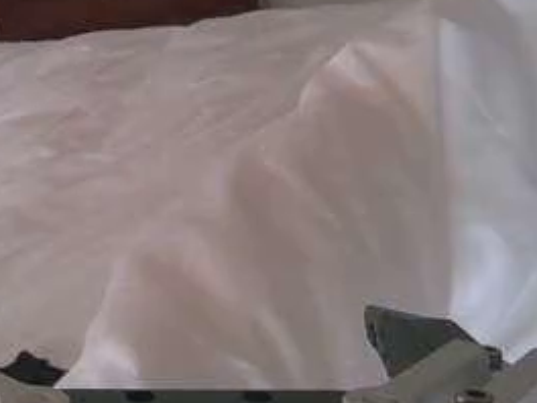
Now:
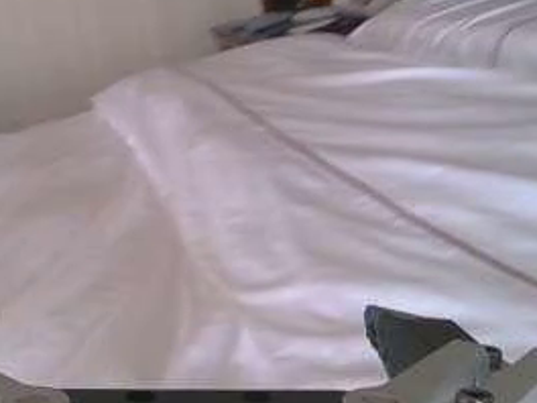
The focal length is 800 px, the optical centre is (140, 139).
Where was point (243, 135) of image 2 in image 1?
out of view
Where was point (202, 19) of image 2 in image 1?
out of view
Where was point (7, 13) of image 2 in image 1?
out of view
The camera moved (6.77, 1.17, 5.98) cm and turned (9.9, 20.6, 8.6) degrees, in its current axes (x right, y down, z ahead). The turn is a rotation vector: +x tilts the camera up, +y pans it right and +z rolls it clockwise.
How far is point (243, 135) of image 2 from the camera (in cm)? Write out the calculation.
In image 1: out of view, so can't triangulate
Depth by eye ~ 101.5 cm
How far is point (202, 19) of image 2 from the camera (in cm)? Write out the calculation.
In image 1: out of view, so can't triangulate
Depth by eye ~ 367.6 cm
